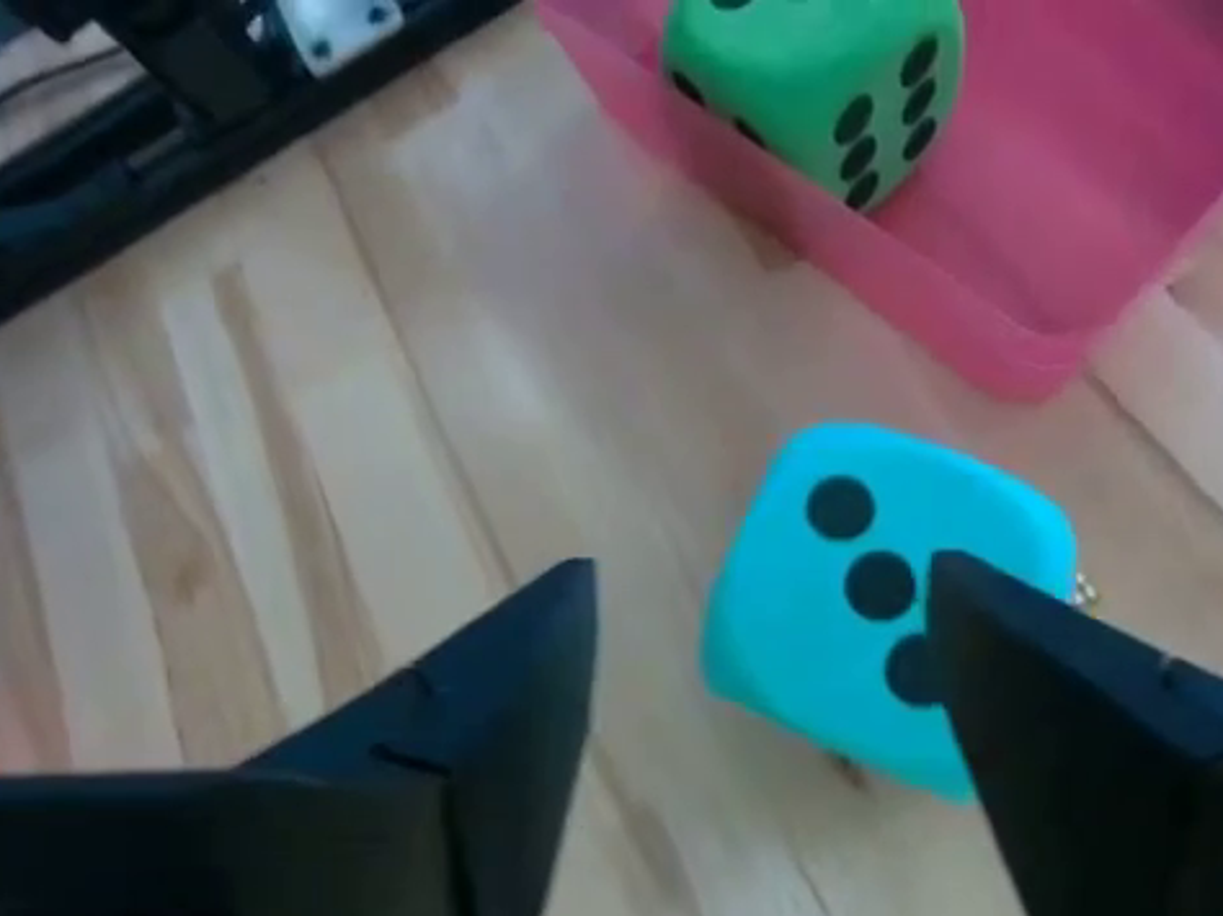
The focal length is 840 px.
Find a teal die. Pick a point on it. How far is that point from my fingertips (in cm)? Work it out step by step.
Where the fingertips would meet: at (779, 601), depth ~ 10.9 cm
Teal die: at (894, 605), depth ~ 20.1 cm
Ahead = object depth - fingertip depth = 20.1 - 10.9 = 9.2 cm
Right of the fingertips ~ 3.6 cm
Down from the fingertips ~ 1.7 cm
Total distance = sqrt(ahead**2 + right**2 + down**2) = sqrt(9.2**2 + 3.6**2 + 1.7**2) = 10.0 cm
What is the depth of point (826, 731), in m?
0.196
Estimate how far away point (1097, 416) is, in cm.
28.4
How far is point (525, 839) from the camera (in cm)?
7.7
